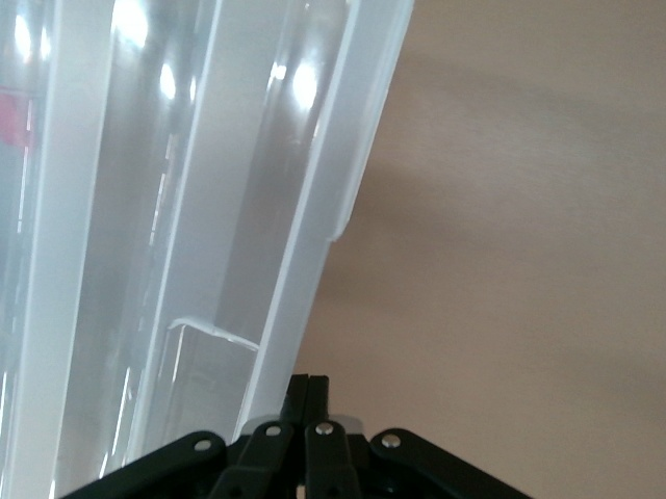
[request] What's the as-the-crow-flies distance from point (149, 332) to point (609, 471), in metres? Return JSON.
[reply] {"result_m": 0.35}
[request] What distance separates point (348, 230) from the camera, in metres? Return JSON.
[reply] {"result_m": 0.32}
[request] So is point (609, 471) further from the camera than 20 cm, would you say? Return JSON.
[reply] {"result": true}
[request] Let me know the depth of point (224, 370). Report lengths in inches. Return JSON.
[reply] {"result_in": 8}
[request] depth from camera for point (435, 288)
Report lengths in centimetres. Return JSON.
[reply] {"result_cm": 31}
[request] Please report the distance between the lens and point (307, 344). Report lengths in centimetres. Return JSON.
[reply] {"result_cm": 34}
